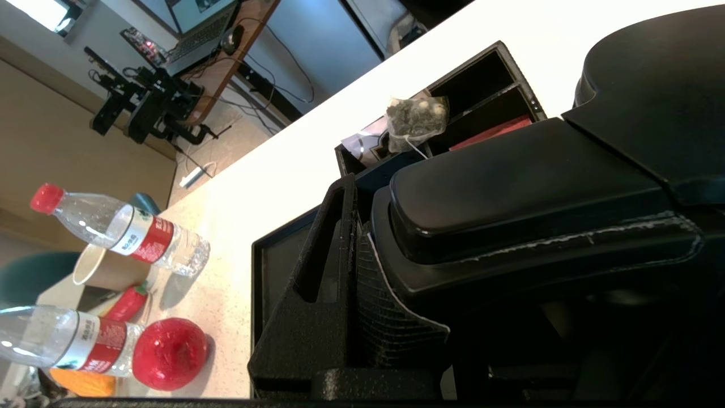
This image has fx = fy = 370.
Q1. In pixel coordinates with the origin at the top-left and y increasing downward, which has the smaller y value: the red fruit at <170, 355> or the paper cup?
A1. the paper cup

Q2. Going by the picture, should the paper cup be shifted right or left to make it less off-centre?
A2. right

